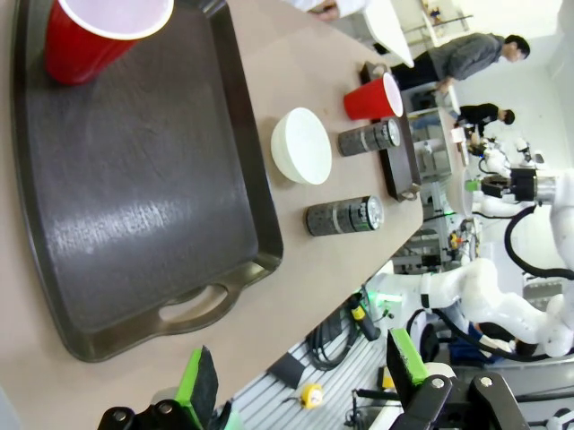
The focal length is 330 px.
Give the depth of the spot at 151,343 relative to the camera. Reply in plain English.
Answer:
Approximately 28.0 cm.
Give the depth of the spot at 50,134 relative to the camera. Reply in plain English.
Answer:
Approximately 21.8 cm.
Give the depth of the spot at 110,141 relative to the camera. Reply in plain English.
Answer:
Approximately 26.6 cm.
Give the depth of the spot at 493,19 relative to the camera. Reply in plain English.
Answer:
Approximately 279.9 cm.
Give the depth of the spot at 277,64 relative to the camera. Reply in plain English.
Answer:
Approximately 49.6 cm.
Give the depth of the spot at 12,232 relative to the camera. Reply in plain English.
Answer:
Approximately 18.9 cm.
